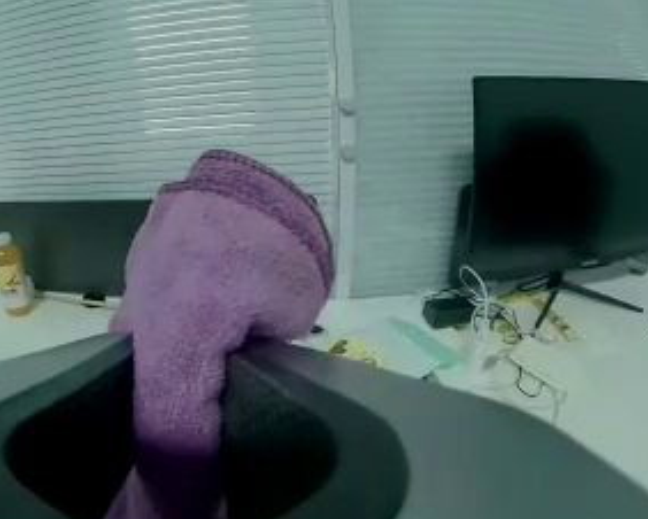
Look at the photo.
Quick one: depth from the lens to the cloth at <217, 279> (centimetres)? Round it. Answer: 9 centimetres
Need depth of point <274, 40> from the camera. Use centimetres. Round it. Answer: 59 centimetres
